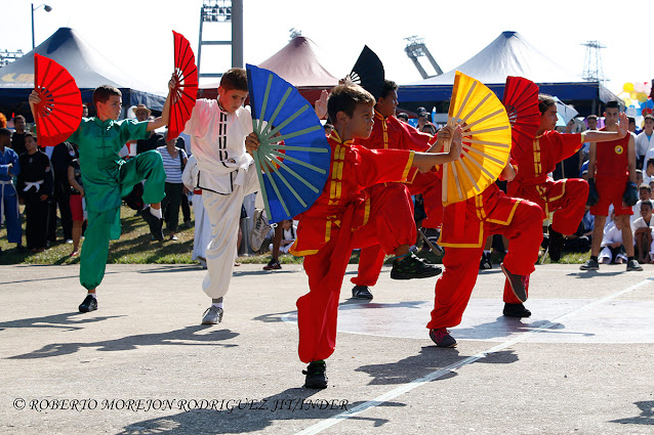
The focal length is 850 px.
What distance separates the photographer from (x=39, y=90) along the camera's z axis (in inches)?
297

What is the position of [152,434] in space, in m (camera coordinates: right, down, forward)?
(-0.75, 0.93, 3.65)

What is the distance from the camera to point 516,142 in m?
7.39

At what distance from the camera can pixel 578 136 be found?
24.7 feet

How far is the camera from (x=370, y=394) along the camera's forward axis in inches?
171

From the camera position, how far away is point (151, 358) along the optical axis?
5359 mm

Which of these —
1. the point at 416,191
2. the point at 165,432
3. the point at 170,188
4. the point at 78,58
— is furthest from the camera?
the point at 78,58

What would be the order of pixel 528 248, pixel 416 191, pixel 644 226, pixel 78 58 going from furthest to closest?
pixel 78 58
pixel 644 226
pixel 416 191
pixel 528 248

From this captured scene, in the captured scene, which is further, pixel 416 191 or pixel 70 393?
pixel 416 191

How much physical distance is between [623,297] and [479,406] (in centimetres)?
473

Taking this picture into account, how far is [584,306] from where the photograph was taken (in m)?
7.57

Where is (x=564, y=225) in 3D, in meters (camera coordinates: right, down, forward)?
(2.17, 0.08, 7.79)

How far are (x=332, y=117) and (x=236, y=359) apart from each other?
64.0 inches

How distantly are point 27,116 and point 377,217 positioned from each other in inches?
661

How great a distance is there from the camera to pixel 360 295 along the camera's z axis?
8.48 meters

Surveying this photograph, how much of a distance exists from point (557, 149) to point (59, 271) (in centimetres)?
776

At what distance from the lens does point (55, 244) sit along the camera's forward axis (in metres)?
15.4

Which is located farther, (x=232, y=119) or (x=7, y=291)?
(x=7, y=291)

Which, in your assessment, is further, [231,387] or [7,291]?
[7,291]

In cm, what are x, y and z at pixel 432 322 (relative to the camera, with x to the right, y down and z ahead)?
(71, 71, 577)

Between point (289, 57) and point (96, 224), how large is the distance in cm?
1243

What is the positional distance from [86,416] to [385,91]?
4.33 meters

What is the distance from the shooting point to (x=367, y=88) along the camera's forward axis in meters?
7.14
